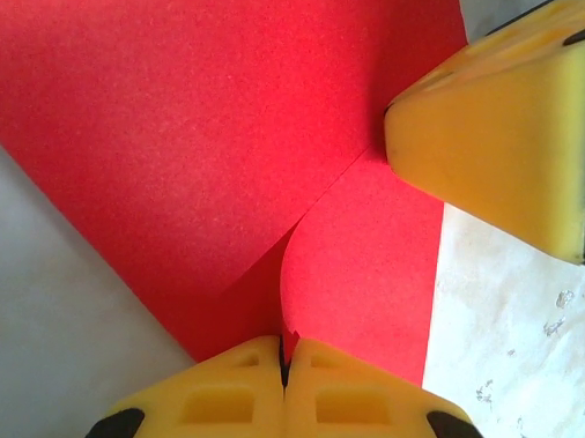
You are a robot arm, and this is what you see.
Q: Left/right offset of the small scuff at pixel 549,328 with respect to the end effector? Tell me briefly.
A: 9.0 centimeters to the right, more or less.
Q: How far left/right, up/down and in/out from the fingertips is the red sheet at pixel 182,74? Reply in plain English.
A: Roughly 1.7 centimeters to the left, 5.7 centimeters up and 0.8 centimeters forward.
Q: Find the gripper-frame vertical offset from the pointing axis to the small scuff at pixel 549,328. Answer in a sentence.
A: In the gripper's own frame, the vertical correction needed to align with the small scuff at pixel 549,328 is 3.6 centimeters down.
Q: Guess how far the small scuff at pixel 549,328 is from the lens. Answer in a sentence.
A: The camera is 15.4 centimeters from the small scuff at pixel 549,328.
